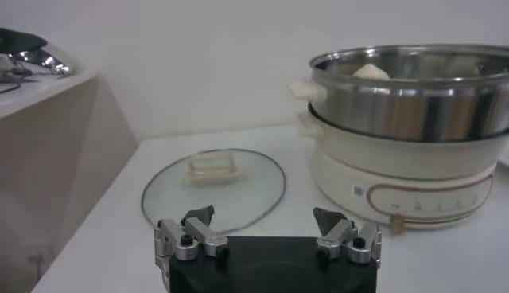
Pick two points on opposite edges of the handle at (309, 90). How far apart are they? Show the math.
Actual size ≈ 5.5 cm
Endpoints: (289, 90), (326, 90)
Size in pixels = 326 − 289 = 37 px
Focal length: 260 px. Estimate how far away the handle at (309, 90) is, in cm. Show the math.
Depth = focal length × actual size ÷ size in pixels = 260 × 5.5 ÷ 37 = 38.6 cm
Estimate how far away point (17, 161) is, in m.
0.763
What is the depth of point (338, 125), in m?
0.362
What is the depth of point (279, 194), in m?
0.474
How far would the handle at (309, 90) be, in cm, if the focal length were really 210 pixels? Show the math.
Depth = focal length × actual size ÷ size in pixels = 210 × 5.5 ÷ 37 = 31.2 cm
